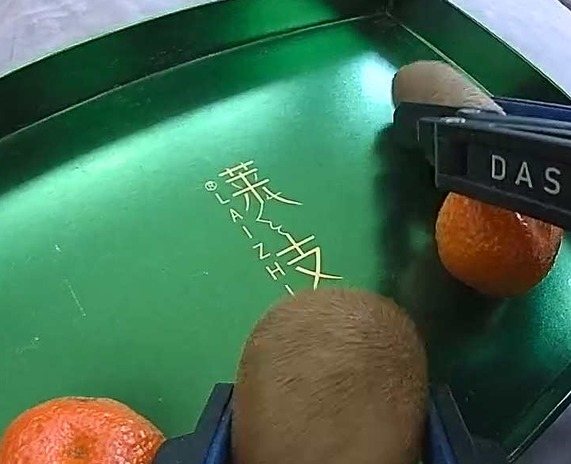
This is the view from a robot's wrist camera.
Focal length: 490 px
the spot at pixel (489, 213) depth value (centimetres) ... 14.3
the spot at pixel (411, 304) camera distance (centimetres) ... 16.4
distance from camera to the spot at pixel (271, 218) (centimetres) ... 18.1
the spot at pixel (150, 380) distance from the spot at pixel (489, 213) (centimetres) ... 11.7
